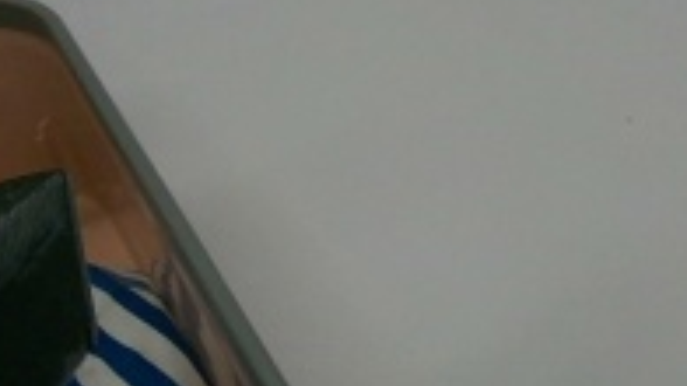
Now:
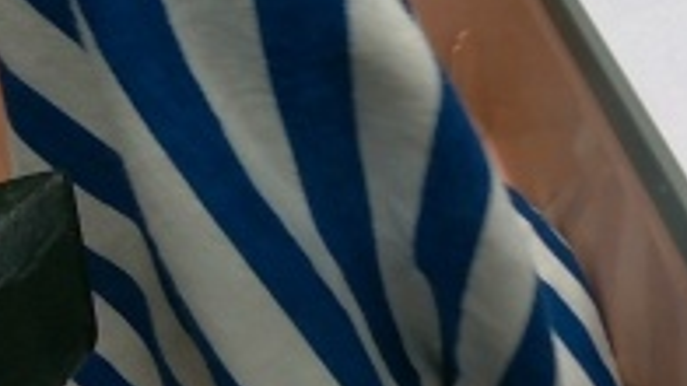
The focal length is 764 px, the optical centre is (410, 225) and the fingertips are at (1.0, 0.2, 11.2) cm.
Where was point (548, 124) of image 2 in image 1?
[126, 195]
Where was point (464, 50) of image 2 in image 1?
[49, 138]
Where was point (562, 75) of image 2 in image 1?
[113, 147]
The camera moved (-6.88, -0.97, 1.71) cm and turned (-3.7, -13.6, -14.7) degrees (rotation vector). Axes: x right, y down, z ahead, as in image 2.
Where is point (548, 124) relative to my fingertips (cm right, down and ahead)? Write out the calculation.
Match in image 1: (126, 195)
Lens distortion: small
Corrected for the turn = (126, 195) rotated by (3.7, 13.6, 14.7) degrees = (338, 103)
Disparity in x = 338 - 548 = -210 px
Pixels from centre = 338 - 410 = -72 px
Depth = (focal length * move right - pixels from centre * move ahead) / disparity = (764 * (-6.88) - (-72) * 1.71) / (-210) = (-5256.32 - (-123.12)) / (-210) = -5133.2 / (-210) = 24.4 cm
Right of the camera = (x - centre x) * depth / focal length = (548 - 410) * 24.4 / 764 = 4.4 cm
Down from the camera = (y - centre y) * depth / focal length = (124 - 225) * 24.4 / 764 = -3.2 cm
Offset = (right, down, depth) - fingertips = (4.4, -3.2, 24.4) - (1.0, 0.2, 11.2) = (3.4, -3.4, 13.2) cm
Between the fingers? no
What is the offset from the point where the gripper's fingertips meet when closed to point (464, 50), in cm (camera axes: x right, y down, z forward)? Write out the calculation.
Match in image 1: (49, 138)
Lens distortion: small
Corrected for the turn = (49, 138) rotated by (3.7, 13.6, 14.7) degrees = (284, 35)
Disparity in x = 284 - 464 = -180 px
Pixels from centre = 284 - 410 = -126 px
Depth = (focal length * move right - pixels from centre * move ahead) / disparity = (764 * (-6.88) - (-126) * 1.71) / (-180) = (-5256.32 - (-215.46)) / (-180) = -5040.86 / (-180) = 28.0 cm
Right of the camera = (x - centre x) * depth / focal length = (464 - 410) * 28.0 / 764 = 2.0 cm
Down from the camera = (y - centre y) * depth / focal length = (50 - 225) * 28.0 / 764 = -6.4 cm
Offset = (right, down, depth) - fingertips = (2.0, -6.4, 28.0) - (1.0, 0.2, 11.2) = (1.0, -6.6, 16.8) cm
Between the fingers? no
